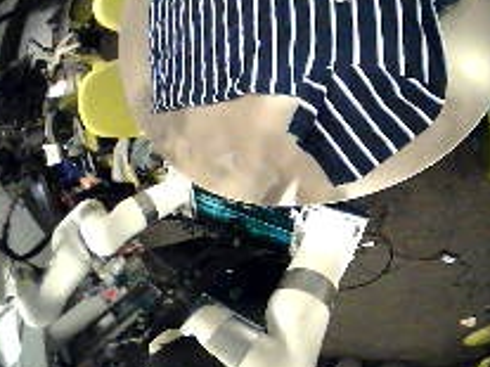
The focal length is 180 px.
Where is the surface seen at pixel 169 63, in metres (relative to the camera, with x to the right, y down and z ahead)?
(-0.167, -0.258, 0.326)

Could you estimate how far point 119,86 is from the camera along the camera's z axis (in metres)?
0.837

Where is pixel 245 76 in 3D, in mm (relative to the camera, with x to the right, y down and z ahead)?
(-2, -164, 251)

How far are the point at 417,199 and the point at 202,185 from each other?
42.29 inches

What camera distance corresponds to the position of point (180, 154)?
417 millimetres

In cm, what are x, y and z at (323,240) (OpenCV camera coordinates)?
(14.0, 10.3, 29.5)

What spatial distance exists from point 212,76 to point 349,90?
0.739ft

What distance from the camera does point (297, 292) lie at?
0.212 metres

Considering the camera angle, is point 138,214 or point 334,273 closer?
point 334,273

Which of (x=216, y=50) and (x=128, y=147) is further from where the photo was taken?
(x=128, y=147)

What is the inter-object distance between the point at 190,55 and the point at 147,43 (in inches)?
7.33

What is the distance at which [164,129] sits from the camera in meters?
0.420

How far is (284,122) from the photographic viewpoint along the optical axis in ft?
0.815

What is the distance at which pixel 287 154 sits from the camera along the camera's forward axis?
26.6 centimetres

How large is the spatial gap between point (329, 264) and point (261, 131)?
0.241m

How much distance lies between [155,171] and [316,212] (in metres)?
1.651

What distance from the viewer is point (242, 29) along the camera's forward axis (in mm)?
219

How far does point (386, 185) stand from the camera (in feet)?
0.643

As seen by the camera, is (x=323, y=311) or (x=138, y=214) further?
(x=138, y=214)

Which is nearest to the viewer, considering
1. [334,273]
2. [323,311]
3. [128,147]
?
[323,311]

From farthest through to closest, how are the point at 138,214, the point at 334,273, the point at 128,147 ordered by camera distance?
the point at 128,147
the point at 138,214
the point at 334,273

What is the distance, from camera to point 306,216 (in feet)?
1.161

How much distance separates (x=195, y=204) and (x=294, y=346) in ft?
1.560
